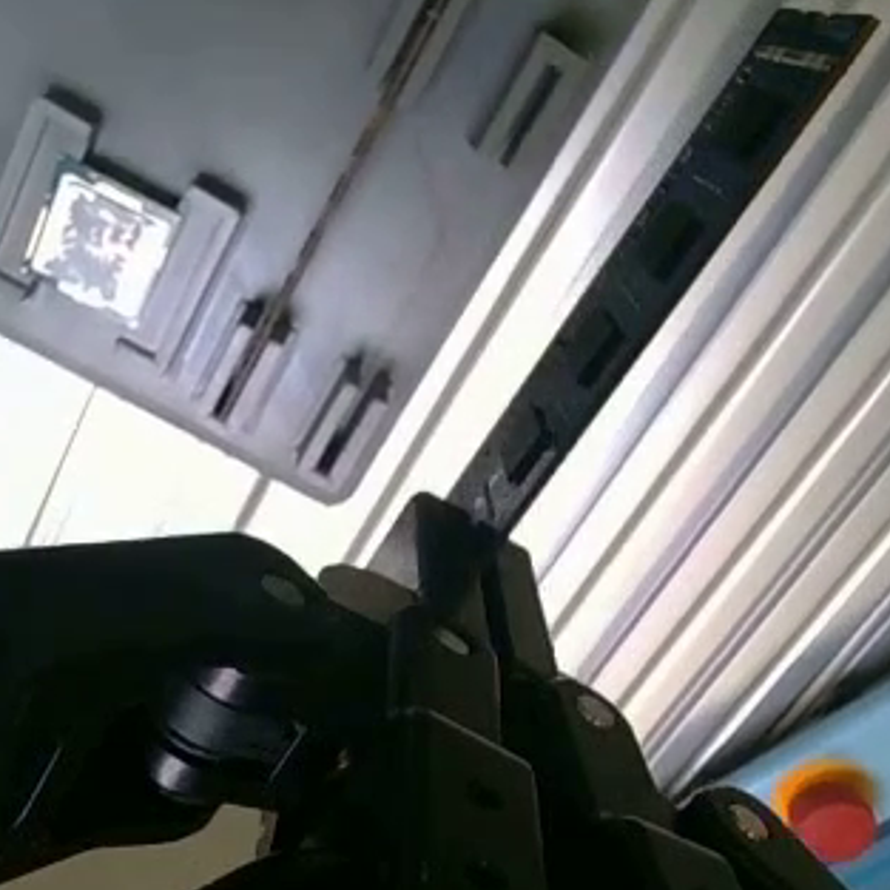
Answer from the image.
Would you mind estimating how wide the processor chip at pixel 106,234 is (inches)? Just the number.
1.5

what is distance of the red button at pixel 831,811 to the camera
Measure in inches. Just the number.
15.3

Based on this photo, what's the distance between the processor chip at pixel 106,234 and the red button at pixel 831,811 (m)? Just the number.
0.302

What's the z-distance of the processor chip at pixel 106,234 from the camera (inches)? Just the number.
12.9

